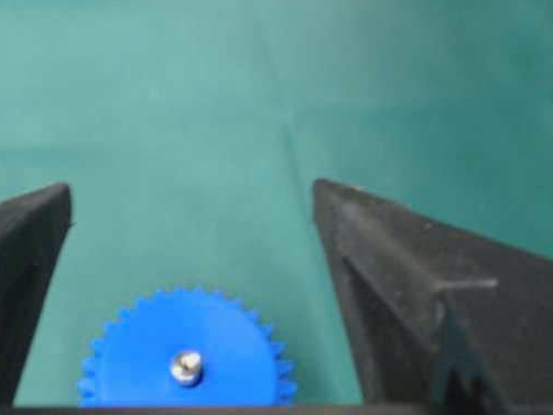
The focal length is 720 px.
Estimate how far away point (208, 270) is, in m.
0.342
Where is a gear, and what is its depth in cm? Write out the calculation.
Pixel: (190, 348)
Edges: (92, 348), (283, 346)
Size in the image = √((283 - 92)² + (348 - 346)²) = 191 px
Actual size ≈ 7.9 cm
Distance from the camera = focal length × actual size / size in the image = 720 × 7.9 / 191 = 29.8 cm
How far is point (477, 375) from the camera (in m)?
0.086
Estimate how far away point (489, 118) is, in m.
0.393
